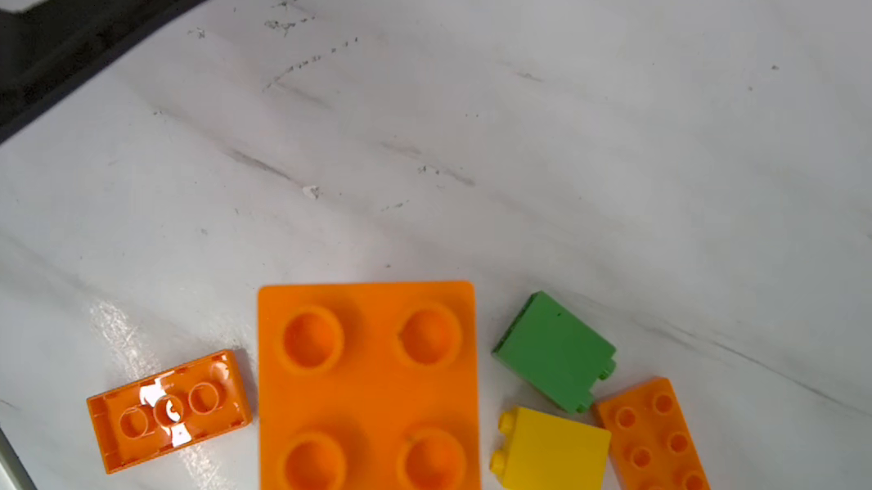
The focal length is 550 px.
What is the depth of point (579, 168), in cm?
24.3
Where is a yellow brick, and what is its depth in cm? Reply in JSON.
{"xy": [550, 464], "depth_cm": 22.2}
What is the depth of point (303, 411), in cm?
7.7
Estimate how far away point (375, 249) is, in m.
0.244
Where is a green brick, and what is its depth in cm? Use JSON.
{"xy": [550, 348], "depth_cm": 22.4}
